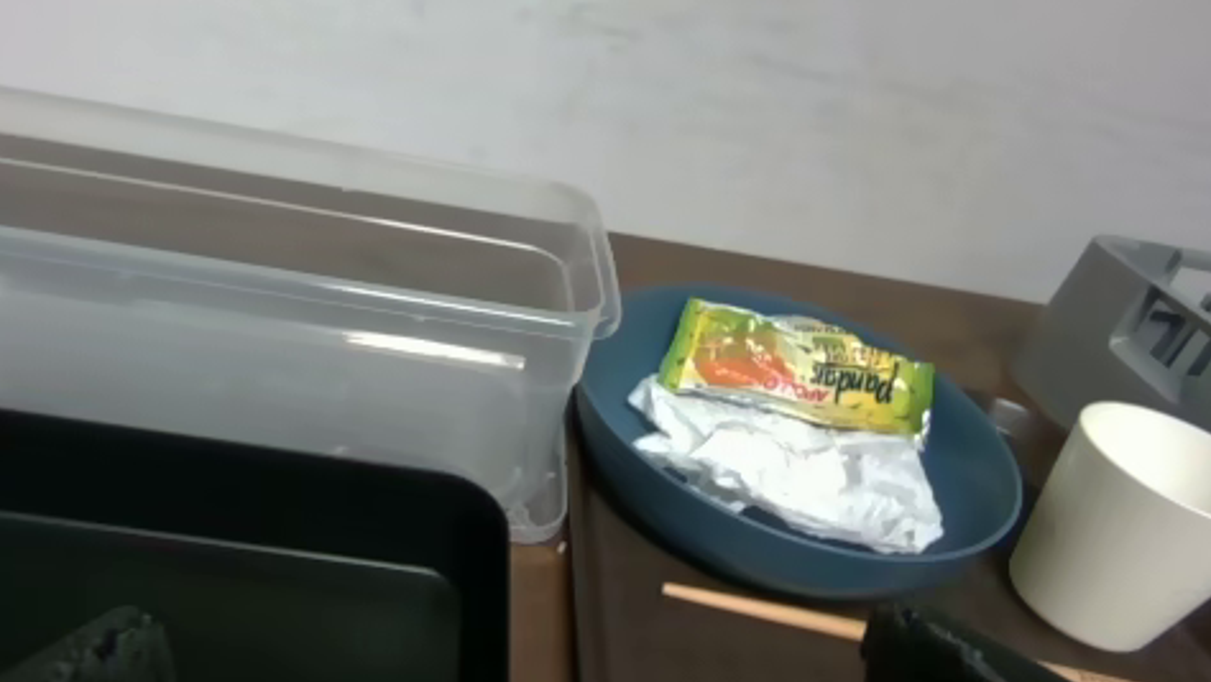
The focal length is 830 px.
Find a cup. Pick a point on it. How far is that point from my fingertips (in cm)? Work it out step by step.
Where the fingertips would meet: pixel (504, 648), depth ≈ 9.5 cm
Cup: pixel (1161, 514), depth ≈ 30.2 cm
Forward = object depth - fingertip depth = 30.2 - 9.5 = 20.7 cm
Right of the fingertips ≈ 23.9 cm
Down from the fingertips ≈ 2.5 cm
Total distance = √(forward² + right² + down²) = √(20.7² + 23.9² + 2.5²) = 31.7 cm
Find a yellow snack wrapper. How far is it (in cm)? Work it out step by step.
Pixel: (780, 363)
Edge pixels: (675, 338), (932, 398)
Span in pixels = √((932 - 675)² + (398 - 338)²) = 264 px
Actual span ≈ 13.2 cm
Depth = focal length × actual span / span in pixels = 830 × 13.2 / 264 = 41.5 cm
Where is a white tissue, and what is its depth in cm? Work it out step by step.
Pixel: (839, 478)
Edge pixels: (649, 436), (937, 505)
Span in pixels = √((937 - 649)² + (505 - 436)²) = 296 px
Actual span ≈ 12.7 cm
Depth = focal length × actual span / span in pixels = 830 × 12.7 / 296 = 35.6 cm
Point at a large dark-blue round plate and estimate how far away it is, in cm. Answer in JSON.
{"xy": [747, 545], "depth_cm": 31.0}
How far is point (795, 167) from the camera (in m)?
0.614
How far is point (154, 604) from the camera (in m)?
0.283
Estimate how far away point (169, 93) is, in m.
0.588
